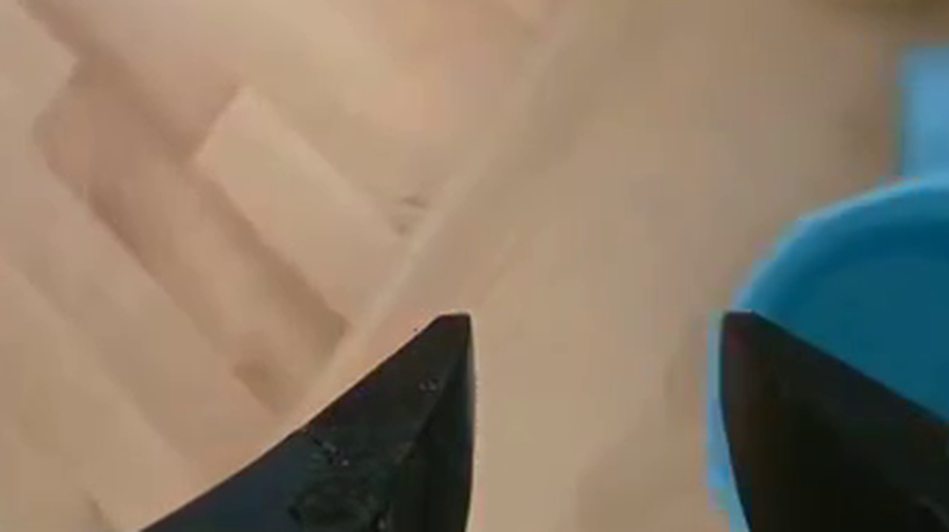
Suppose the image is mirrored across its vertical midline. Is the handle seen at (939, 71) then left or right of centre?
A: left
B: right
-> A: left
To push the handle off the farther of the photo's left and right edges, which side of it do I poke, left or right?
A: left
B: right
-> B: right
